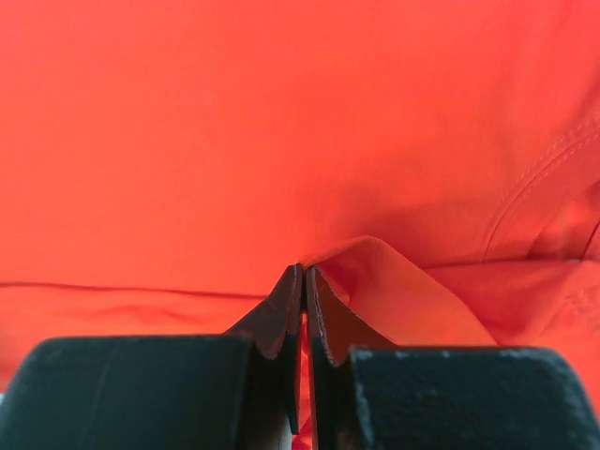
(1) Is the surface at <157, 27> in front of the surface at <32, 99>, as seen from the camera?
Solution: yes
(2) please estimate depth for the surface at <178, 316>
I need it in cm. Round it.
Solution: 26 cm
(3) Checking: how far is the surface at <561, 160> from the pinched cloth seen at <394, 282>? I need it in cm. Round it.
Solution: 9 cm
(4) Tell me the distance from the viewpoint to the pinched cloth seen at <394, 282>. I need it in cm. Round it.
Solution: 19 cm
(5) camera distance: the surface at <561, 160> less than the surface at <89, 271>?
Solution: yes
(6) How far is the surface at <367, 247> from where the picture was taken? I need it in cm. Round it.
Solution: 19 cm
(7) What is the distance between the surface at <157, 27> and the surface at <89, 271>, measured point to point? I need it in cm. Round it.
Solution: 17 cm
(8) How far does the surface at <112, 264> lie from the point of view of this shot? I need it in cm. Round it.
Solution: 25 cm
